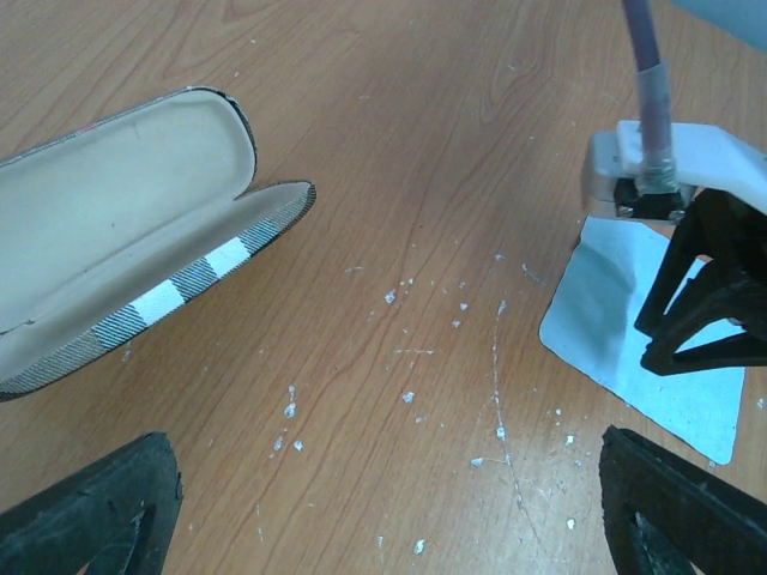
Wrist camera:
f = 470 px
How much do the fingers need to go left or right to get in line with the light-blue cloth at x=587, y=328? I need it in cm. Roughly is fine.
Answer: 12 right
how far do I still have to push forward to be even with the light-blue cloth
I need it in cm. Roughly is fine. Leave out the unit.
Answer: 18
